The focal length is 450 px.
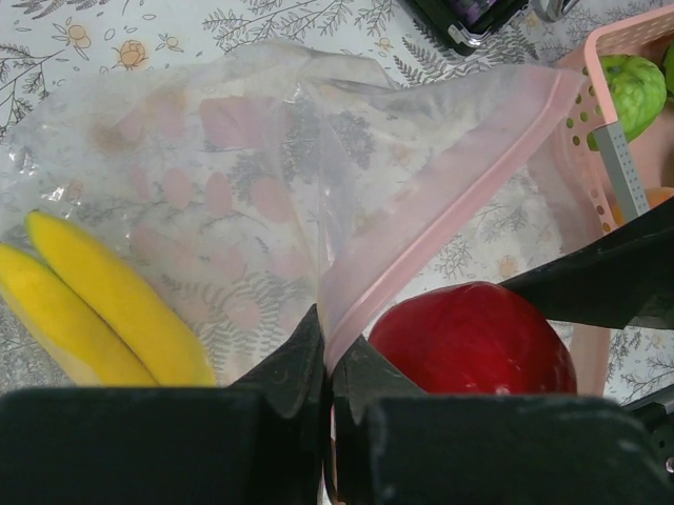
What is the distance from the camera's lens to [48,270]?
11.05 inches

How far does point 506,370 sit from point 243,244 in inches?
9.32

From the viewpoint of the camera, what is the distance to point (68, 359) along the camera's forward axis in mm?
273

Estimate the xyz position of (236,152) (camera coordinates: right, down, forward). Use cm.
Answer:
(-7.5, -7.5, 33.8)

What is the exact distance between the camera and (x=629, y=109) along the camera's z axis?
0.331 meters

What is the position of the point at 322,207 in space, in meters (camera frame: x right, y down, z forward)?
(-0.011, -0.034, 0.346)

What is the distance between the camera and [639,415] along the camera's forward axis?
40.1 cm

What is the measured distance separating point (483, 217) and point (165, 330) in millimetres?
263

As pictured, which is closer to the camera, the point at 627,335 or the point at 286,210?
the point at 286,210

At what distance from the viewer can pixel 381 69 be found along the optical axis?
36.5cm

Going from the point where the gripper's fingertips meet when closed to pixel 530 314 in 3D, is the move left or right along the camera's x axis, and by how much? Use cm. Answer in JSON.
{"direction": "right", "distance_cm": 6.8}

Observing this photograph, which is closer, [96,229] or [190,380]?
[190,380]

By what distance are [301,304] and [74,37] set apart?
0.250 metres

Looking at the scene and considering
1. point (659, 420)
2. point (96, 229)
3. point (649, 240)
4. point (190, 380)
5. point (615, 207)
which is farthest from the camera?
point (659, 420)

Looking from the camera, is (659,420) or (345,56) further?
(659,420)

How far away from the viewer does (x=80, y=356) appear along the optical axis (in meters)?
0.272

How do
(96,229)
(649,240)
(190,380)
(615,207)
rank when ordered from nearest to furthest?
1. (649,240)
2. (190,380)
3. (96,229)
4. (615,207)

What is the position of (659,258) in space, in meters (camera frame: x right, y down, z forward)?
(0.102, 0.002, 0.142)

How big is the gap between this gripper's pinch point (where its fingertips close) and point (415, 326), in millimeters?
29

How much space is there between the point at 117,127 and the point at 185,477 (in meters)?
0.341

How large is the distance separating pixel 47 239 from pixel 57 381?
9.9 centimetres

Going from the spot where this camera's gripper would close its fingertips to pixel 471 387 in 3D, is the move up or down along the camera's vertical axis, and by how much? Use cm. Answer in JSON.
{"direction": "down", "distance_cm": 1.9}

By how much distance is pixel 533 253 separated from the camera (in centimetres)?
39.0

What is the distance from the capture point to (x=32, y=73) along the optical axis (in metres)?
0.309

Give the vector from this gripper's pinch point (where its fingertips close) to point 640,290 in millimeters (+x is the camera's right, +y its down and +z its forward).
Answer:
(107, -7, 5)

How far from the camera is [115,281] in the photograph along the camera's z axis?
0.287m

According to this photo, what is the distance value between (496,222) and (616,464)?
14.71 inches
